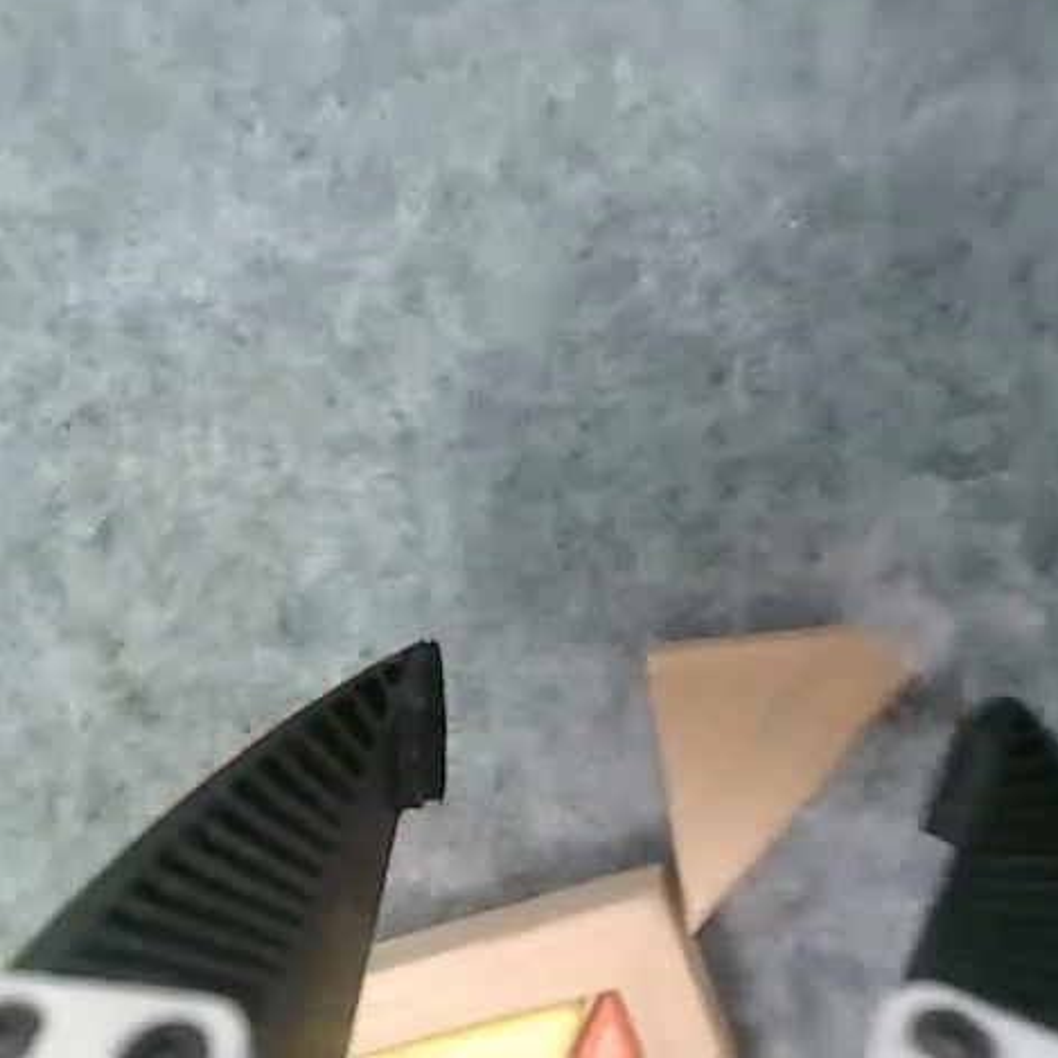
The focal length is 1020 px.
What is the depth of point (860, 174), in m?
0.121
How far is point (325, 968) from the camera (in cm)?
8.6
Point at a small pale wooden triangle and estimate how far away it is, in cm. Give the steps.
Position in the image: (756, 713)
Endpoints: (650, 673), (803, 803)
Apparent size = √((803 − 650)² + (803 − 673)²) = 201 px
True size ≈ 2.3 cm
Depth = focal length × true size ÷ apparent size = 1020 × 2.3 ÷ 201 = 11.7 cm
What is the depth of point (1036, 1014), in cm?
7.6
